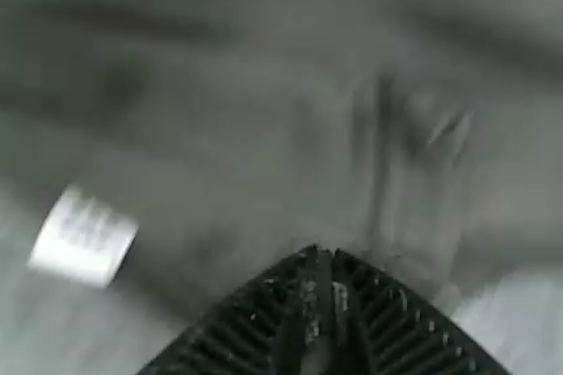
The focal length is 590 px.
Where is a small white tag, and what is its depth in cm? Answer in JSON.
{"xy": [83, 236], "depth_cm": 16.1}
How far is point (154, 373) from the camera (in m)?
0.093
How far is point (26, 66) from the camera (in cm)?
14.6
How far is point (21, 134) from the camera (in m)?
0.150
